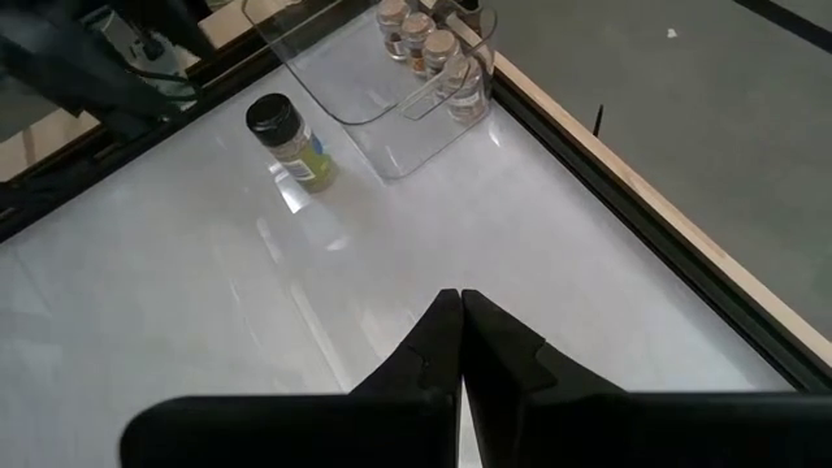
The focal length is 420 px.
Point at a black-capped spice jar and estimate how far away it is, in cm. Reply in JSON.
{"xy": [278, 128], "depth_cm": 36.9}
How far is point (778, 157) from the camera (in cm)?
123.2
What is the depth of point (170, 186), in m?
0.509
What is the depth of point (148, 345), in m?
0.425
